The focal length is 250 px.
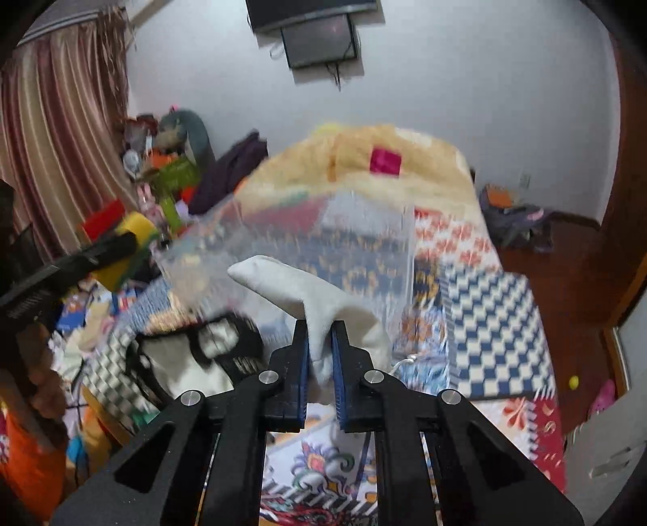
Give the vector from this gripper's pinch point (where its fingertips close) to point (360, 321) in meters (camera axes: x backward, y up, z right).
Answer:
(-0.003, 0.008, 0.023)

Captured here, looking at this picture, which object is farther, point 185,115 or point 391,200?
point 185,115

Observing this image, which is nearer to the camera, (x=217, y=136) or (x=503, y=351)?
(x=503, y=351)

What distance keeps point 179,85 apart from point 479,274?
2148 mm

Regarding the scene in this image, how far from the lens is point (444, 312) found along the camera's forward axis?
242 mm

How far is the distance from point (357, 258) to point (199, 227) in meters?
0.209

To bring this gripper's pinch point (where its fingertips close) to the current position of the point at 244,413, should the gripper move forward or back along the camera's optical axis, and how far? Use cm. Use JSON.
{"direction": "back", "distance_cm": 7.0}

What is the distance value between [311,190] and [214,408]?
0.558 metres

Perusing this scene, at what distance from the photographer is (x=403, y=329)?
0.235 metres

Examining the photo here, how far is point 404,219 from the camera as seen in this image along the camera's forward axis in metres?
0.484

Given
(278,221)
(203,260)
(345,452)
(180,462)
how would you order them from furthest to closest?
(278,221) → (203,260) → (345,452) → (180,462)

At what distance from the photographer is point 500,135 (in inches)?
40.50

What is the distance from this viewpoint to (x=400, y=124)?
1.229m

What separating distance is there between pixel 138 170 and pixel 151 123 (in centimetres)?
43.0

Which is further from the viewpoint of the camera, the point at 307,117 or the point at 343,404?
the point at 307,117

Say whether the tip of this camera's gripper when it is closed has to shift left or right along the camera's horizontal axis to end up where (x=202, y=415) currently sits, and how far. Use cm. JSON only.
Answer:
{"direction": "left", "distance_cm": 3.5}

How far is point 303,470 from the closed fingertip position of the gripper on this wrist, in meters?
0.116

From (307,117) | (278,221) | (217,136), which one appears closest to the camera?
(278,221)

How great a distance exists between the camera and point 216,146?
1.629 metres

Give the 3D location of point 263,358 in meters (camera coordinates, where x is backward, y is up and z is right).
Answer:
(-0.173, -0.066, -0.039)

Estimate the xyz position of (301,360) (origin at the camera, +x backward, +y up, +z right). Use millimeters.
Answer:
(-88, -34, -6)

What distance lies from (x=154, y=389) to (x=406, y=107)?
155.5 centimetres

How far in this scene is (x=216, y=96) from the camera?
4.418 feet

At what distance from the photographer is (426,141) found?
0.639 m

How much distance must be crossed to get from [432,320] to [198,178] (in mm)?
1844

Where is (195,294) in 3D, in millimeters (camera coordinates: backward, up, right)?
(-275, -31, -144)

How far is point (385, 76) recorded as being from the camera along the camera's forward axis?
1051mm
